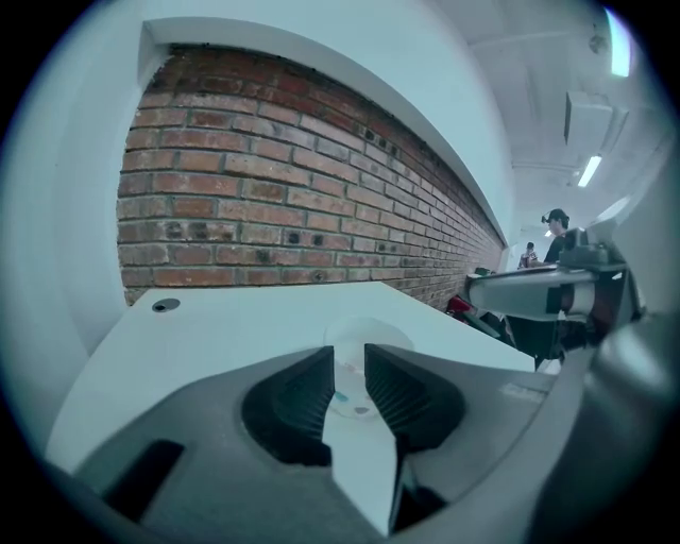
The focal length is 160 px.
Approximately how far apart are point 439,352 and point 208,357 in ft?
1.339

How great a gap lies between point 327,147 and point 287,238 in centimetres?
31.1

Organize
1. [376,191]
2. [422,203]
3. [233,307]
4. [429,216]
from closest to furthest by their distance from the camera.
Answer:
[233,307], [376,191], [422,203], [429,216]

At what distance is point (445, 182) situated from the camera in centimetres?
80.4

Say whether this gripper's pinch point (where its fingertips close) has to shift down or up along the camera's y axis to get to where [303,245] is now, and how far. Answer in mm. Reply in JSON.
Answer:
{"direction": "up", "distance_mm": 132}

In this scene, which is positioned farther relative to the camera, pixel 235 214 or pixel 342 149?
pixel 342 149

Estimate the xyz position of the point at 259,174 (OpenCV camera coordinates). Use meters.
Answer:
(-0.216, -0.253, 0.354)

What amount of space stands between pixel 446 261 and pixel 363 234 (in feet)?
2.718

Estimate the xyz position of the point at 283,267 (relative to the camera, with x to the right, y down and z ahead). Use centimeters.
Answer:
(-17.8, -1.4, 46.2)

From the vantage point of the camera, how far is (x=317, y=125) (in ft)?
1.251

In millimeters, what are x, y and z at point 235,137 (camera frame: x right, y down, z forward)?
(-271, -339, 289)

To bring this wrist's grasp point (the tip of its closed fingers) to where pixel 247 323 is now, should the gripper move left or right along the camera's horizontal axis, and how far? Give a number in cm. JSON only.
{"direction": "left", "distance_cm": 19.4}

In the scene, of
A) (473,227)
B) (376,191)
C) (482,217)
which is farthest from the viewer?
(482,217)

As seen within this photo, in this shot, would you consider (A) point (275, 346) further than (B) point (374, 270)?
No

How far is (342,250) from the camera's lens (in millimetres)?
557

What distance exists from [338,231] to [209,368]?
48.4cm

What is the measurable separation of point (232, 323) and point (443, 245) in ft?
3.812

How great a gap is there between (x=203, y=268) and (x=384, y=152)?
2.357 ft

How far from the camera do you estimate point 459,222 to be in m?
1.036

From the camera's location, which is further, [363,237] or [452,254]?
[452,254]

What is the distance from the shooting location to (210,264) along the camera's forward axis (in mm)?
351

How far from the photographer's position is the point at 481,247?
157.7 centimetres

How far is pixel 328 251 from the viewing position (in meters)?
0.530

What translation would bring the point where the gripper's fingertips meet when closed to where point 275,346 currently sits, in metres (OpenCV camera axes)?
(-0.119, 0.071, 0.131)

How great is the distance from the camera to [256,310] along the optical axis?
0.326 metres

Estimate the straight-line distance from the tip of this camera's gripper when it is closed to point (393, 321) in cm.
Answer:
30.6

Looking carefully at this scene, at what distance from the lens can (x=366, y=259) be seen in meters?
0.628
